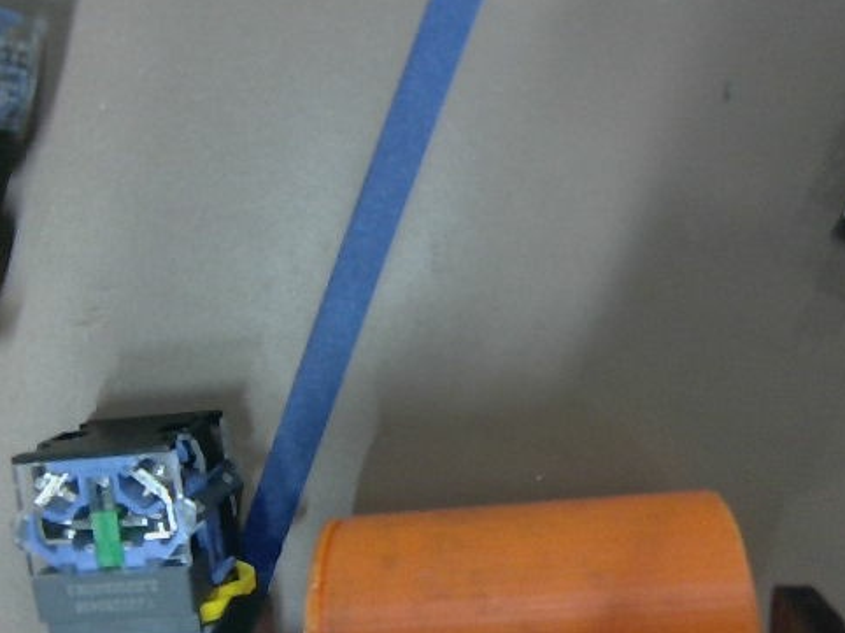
Measured at the fingertips, my distance to the orange cylinder at pixel (558, 616) is 0.7 inches.
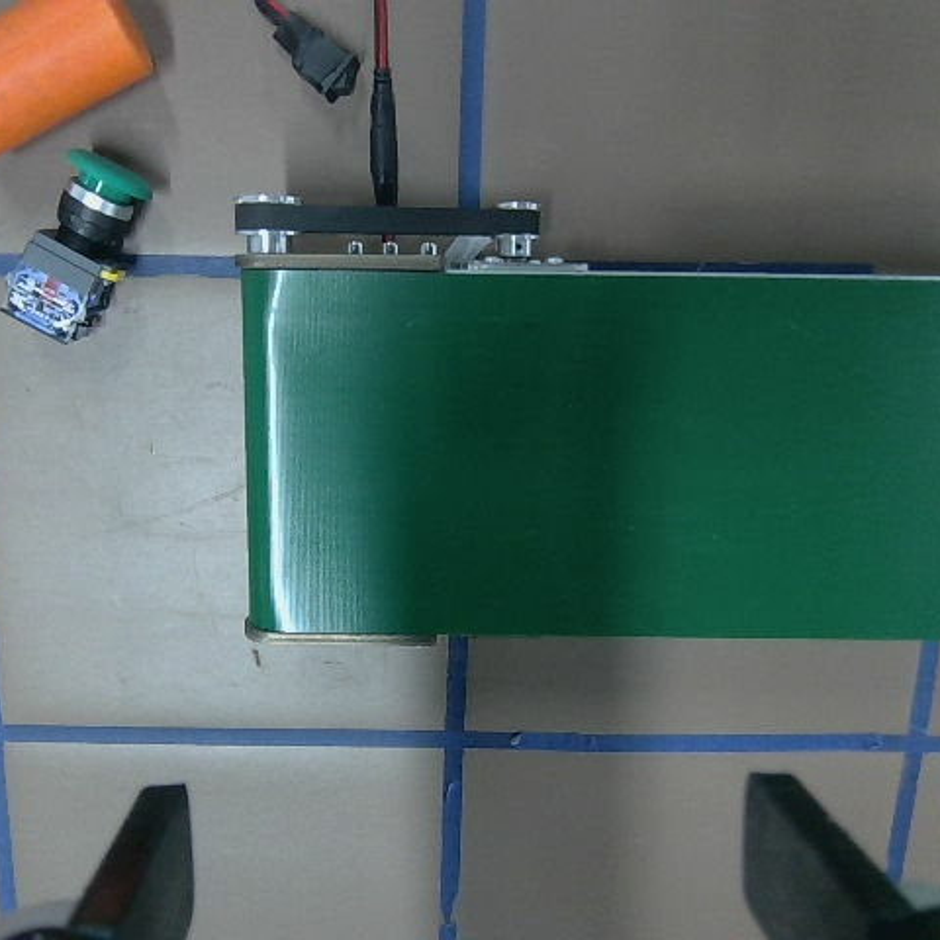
Measured at the fingertips, my distance to the orange cylinder at pixel (42, 59) is 13.2 inches.
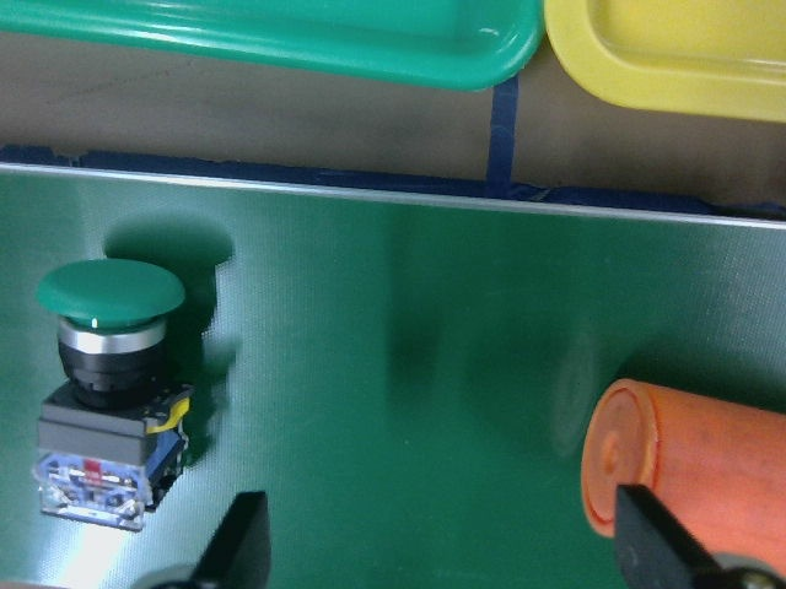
Measured at the fingertips, my distance to the orange cylinder at pixel (708, 454) is 2.9 inches.
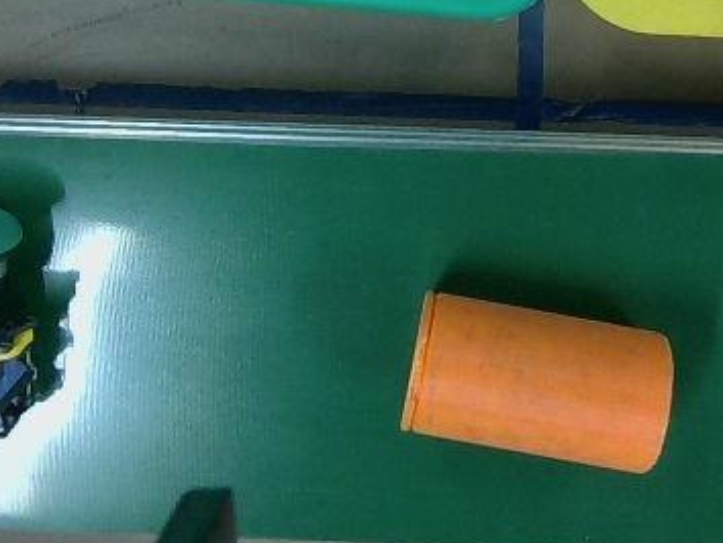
Measured at the fingertips, my distance to the orange cylinder at pixel (509, 376) is 5.4 inches.
